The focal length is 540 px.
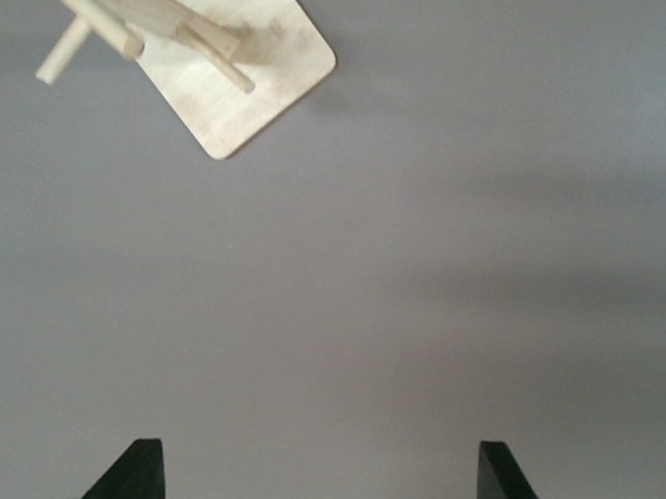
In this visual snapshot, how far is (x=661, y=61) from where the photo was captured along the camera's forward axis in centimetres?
48.6

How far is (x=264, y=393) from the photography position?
610 mm

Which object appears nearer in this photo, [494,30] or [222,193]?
[494,30]

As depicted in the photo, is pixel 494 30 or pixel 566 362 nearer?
pixel 494 30

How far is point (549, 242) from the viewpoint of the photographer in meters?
0.533

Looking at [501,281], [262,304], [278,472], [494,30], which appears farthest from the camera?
[278,472]

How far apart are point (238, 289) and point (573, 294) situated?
355mm

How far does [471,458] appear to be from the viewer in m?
0.591

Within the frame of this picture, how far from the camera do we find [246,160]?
559 millimetres

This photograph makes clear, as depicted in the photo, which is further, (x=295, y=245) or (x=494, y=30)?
(x=295, y=245)

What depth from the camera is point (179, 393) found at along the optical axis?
0.624 m

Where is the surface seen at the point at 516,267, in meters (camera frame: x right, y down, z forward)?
(0.190, 0.019, 0.542)

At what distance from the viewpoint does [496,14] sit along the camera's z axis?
1.637ft

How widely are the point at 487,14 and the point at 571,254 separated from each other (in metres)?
0.248

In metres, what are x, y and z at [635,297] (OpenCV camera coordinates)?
(0.310, 0.049, 0.532)

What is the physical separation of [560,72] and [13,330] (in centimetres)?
66.4

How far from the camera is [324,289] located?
1.888 feet

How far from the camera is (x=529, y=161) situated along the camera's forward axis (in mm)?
521

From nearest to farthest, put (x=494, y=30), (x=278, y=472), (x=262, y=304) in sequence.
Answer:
(x=494, y=30) → (x=262, y=304) → (x=278, y=472)

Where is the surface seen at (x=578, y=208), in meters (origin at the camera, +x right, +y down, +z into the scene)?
(0.245, -0.041, 0.523)

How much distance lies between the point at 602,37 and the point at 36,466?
0.804 metres

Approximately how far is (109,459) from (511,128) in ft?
1.981

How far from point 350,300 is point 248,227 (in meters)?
0.134
